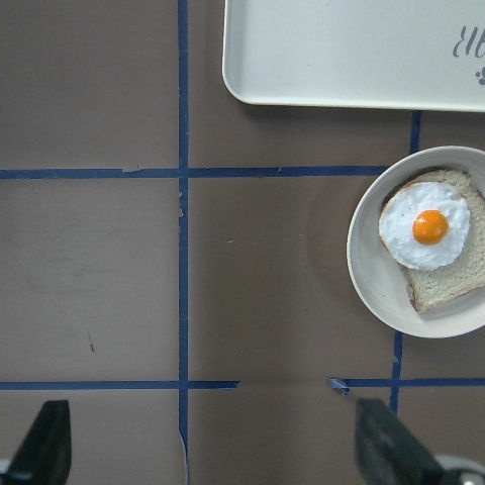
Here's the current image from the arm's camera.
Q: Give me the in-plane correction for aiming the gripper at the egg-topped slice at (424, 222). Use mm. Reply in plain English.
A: 240 mm to the right and 46 mm up in the gripper's frame.
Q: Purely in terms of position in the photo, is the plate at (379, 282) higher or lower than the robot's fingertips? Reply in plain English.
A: The plate at (379, 282) is higher in the photo.
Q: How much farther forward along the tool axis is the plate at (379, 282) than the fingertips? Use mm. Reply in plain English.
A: Still 342 mm.
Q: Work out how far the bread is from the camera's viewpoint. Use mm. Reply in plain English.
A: Estimated at 494 mm.
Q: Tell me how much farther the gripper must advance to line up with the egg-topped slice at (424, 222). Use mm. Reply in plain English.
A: 313 mm ahead.
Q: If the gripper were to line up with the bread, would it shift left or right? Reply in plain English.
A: Right!
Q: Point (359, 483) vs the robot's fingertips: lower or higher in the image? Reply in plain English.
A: In the image, point (359, 483) appears lower than the robot's fingertips.
